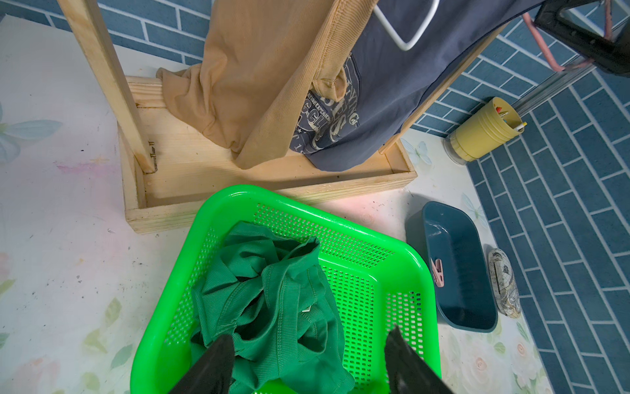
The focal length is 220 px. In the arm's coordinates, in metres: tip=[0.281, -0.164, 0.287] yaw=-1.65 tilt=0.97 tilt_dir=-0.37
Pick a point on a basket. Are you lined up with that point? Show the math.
Basket: pixel (375, 245)
Going straight down, the gripper lands at: (243, 328)
Error right in the picture ≈ 0.200 m
Error up in the picture ≈ 0.112 m
Picture right, in the arm's axes = (cos(yaw), sin(yaw)) = (cos(-1.65), sin(-1.65)) = (-0.079, -0.997)
Picture up, in the arm's axes = (-sin(yaw), cos(yaw)) = (0.997, -0.079)
Move = error right × picture right + error up × picture up = 0.200 × (-0.079, -0.997) + 0.112 × (0.997, -0.079) = (0.096, -0.208) m
New position = tip + move = (0.281, -0.164) + (0.096, -0.208) = (0.377, -0.372) m
Distance to move = √(0.096² + (-0.208)²) = 0.229 m
Lined up (within 0.02 m)? 0.229 ≥ 0.02, so no
